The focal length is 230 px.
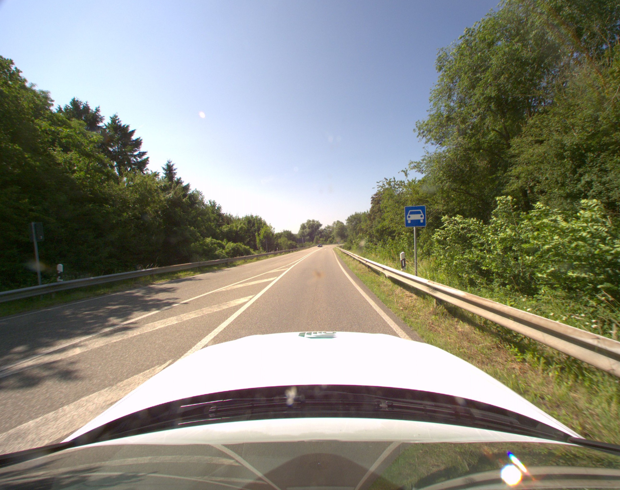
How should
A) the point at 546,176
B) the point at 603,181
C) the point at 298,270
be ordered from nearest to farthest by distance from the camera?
the point at 603,181
the point at 546,176
the point at 298,270

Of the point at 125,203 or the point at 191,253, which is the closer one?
the point at 125,203

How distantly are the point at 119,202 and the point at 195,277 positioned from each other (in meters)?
8.74

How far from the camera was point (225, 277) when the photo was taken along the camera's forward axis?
11779 millimetres

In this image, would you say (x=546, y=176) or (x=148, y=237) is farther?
(x=148, y=237)

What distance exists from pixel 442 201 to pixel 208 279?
53.6 ft

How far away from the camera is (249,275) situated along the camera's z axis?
12399 mm

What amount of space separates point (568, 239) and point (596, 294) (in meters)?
1.24

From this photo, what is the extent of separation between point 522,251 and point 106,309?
11.9 metres

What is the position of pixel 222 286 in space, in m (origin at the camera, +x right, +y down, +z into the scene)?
(-3.53, 1.63, 8.91)

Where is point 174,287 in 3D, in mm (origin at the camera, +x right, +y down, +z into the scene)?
(-5508, 1714, 9125)

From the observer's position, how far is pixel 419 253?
2016 cm

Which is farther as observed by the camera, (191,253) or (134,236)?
(191,253)

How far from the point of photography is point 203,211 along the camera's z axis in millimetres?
47338

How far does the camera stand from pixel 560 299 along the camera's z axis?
493 cm

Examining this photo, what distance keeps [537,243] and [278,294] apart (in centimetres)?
705

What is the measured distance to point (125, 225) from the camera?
16.0 metres

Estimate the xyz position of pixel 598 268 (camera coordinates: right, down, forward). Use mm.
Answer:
(6031, 509, 4916)

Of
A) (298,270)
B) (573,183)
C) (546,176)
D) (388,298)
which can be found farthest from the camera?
(298,270)

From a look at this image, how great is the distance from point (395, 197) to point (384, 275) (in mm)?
21643

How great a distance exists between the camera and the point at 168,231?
2080cm

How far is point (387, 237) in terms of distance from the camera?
32548 mm

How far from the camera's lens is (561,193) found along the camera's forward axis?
8545 millimetres
